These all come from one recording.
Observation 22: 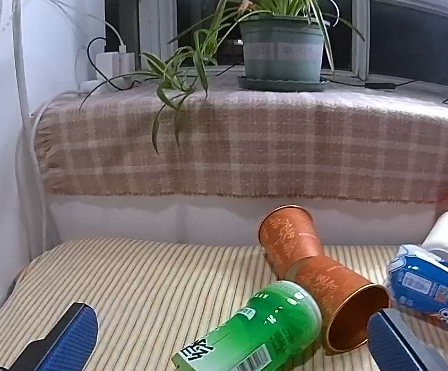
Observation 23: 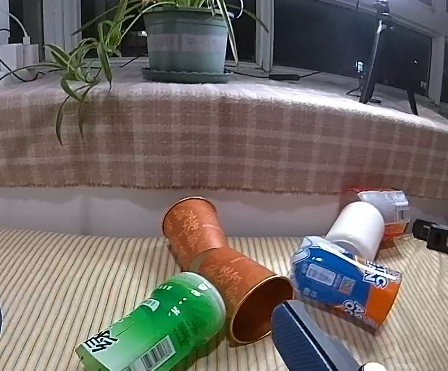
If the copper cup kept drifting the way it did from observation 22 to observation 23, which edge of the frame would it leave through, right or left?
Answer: Left
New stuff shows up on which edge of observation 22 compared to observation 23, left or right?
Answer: Left
